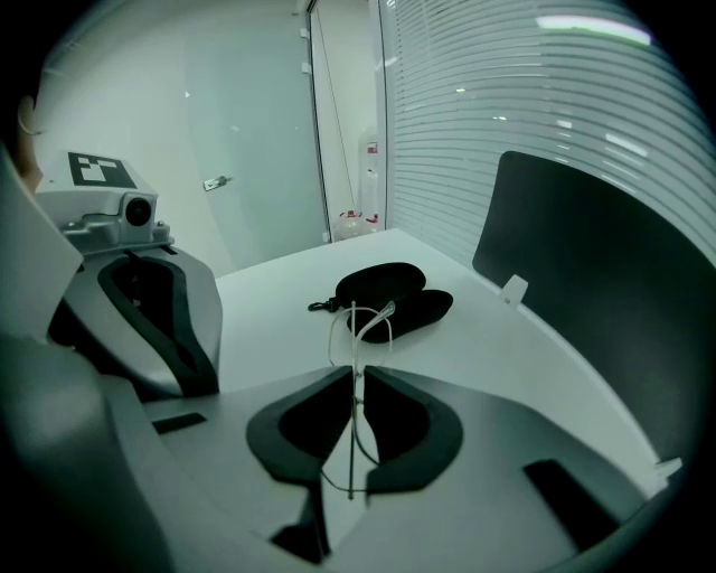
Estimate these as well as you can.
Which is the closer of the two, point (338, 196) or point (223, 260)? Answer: point (223, 260)
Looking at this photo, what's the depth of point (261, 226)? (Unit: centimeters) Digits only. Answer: 117
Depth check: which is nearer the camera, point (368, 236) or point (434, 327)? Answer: point (434, 327)
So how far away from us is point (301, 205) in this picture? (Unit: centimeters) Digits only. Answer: 121
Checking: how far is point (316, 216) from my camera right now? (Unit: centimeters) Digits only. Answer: 131
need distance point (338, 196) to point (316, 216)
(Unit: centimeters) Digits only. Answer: 37
